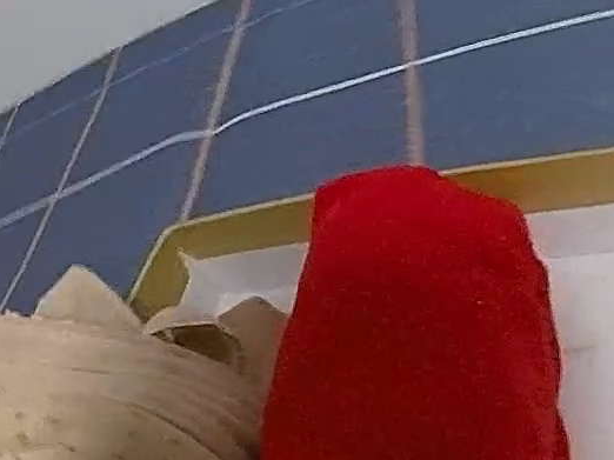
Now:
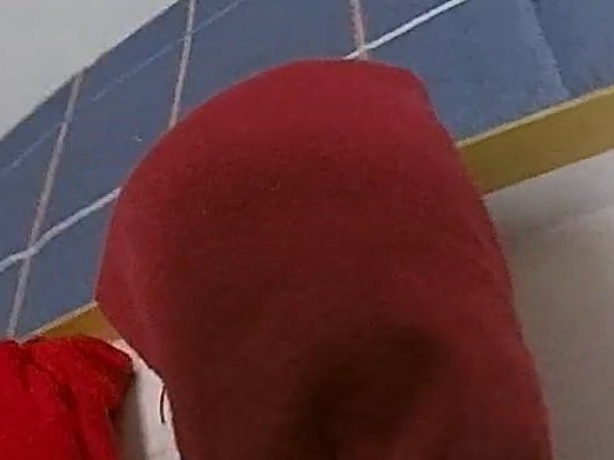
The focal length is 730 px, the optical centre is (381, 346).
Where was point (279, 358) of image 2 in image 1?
moved
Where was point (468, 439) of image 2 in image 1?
moved
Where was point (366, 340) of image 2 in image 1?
moved
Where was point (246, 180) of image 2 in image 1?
moved
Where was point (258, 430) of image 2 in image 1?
moved
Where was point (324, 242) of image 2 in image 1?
moved
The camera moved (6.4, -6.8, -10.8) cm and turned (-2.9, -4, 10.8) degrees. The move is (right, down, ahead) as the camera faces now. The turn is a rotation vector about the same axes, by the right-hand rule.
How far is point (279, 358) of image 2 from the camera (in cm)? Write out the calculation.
Same point in image 1: it moved, so can't triangulate
Estimated depth ≈ 8.6 cm
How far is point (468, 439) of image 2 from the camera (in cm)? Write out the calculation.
Same point in image 1: it moved, so can't triangulate
Estimated depth ≈ 8.3 cm
